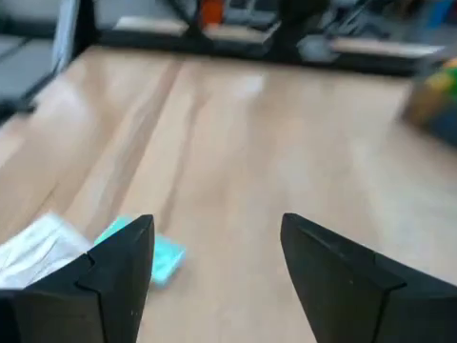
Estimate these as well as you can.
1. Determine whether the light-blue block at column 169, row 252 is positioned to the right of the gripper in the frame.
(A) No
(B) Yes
A
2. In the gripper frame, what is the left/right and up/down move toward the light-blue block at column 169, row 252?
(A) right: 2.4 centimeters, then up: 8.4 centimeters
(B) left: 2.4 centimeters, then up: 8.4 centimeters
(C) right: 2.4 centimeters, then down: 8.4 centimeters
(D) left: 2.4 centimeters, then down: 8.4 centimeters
D
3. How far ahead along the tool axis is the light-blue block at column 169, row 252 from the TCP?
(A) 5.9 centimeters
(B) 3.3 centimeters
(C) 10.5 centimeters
C
